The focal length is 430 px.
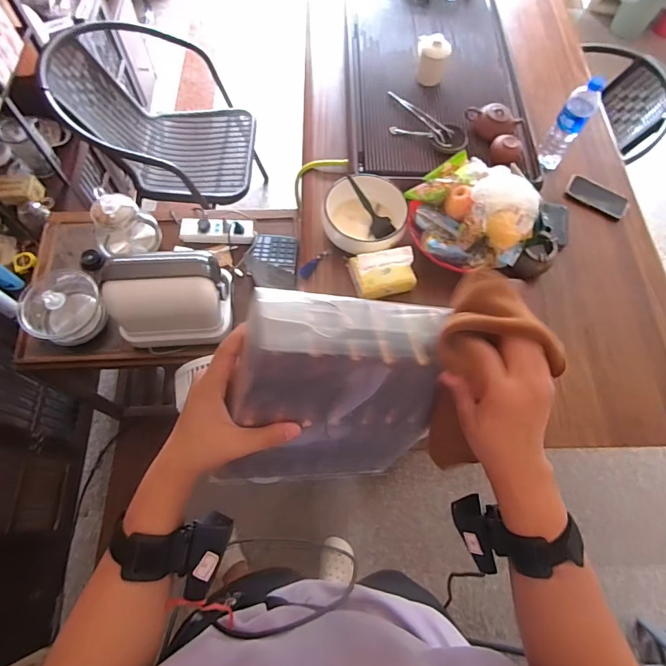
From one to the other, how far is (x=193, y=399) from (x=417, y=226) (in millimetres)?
713

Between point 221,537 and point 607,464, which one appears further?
point 607,464

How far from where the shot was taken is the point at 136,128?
1.486 m

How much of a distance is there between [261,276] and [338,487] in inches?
32.81

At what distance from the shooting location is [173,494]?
37.1cm

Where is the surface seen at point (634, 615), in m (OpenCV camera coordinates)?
(0.986, 0.922, 1.403)

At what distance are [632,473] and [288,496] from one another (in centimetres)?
122.7

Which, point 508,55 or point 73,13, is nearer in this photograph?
point 508,55

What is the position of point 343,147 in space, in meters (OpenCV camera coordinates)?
(0.027, -0.480, 1.096)

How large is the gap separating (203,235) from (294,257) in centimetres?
24.2

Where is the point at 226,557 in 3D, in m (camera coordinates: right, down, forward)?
(-0.320, 0.672, 1.283)

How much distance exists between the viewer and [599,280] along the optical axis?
1002 millimetres

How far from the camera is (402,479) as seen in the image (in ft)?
4.900

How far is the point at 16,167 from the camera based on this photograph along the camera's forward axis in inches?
50.91

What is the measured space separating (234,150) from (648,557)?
201.2 centimetres

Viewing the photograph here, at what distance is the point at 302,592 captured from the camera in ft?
1.712

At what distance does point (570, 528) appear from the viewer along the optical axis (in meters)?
0.368

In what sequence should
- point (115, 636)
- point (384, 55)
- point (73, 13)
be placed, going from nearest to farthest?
point (115, 636), point (384, 55), point (73, 13)

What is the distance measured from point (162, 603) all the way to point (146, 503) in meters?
0.087

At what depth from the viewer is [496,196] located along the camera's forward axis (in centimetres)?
83.4

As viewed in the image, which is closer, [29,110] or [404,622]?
[404,622]

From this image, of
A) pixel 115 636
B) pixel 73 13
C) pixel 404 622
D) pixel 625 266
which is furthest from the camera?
pixel 73 13

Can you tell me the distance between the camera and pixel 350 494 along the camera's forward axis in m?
1.441
